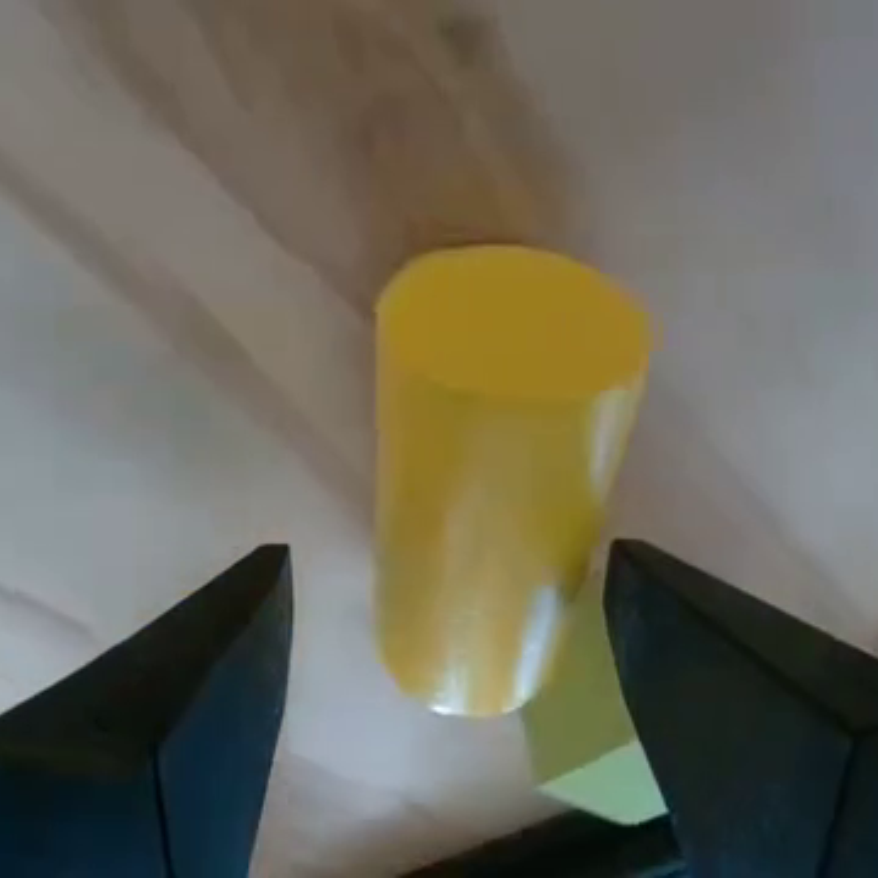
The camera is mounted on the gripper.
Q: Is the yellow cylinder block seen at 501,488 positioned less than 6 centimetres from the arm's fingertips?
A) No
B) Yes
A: B
